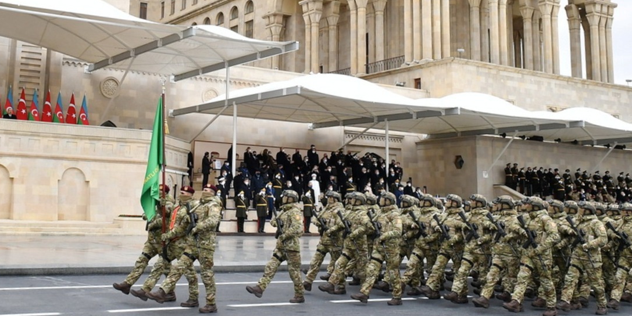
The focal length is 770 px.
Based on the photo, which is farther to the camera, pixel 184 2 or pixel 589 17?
pixel 184 2

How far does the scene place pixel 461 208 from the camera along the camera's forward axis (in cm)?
1304

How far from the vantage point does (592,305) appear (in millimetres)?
13168

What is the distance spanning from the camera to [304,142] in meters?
32.2

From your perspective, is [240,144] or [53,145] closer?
[53,145]

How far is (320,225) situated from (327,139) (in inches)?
762

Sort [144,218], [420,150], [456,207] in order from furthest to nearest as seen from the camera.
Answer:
[420,150] > [144,218] > [456,207]

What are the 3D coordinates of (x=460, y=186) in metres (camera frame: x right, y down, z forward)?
(6.37, 1.24, 33.91)

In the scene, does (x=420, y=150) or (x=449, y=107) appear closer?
(x=449, y=107)

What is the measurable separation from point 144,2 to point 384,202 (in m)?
53.9

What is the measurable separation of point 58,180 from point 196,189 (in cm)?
612

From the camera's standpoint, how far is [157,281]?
11857 millimetres

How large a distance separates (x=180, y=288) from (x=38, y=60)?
756 inches

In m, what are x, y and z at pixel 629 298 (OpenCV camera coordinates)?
(5.52, 2.48, 13.57)

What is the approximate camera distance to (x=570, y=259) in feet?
40.6

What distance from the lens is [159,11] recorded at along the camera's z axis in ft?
209

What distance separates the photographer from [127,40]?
984 inches

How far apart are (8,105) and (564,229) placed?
68.6 ft

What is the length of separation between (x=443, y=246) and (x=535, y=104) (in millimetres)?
27718

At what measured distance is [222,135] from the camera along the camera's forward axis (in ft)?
98.7

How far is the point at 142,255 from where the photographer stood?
445 inches

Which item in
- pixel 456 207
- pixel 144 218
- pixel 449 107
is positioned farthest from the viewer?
pixel 449 107

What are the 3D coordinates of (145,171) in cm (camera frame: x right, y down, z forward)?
(-537, 43, 2434)
